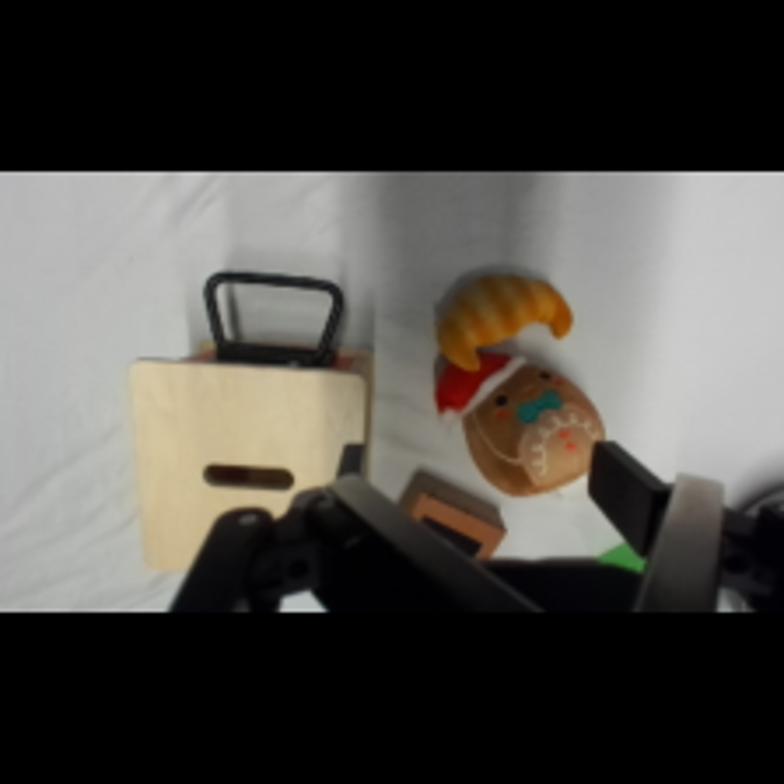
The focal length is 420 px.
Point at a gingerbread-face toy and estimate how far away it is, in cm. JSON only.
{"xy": [533, 432], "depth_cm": 32.2}
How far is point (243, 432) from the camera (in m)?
0.285
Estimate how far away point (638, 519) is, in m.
0.121
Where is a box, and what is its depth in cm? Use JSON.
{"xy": [246, 460], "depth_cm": 29.0}
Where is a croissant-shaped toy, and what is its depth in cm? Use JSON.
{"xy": [505, 309], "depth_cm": 33.2}
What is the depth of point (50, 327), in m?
0.371
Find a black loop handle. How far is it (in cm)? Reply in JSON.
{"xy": [271, 320], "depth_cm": 37.1}
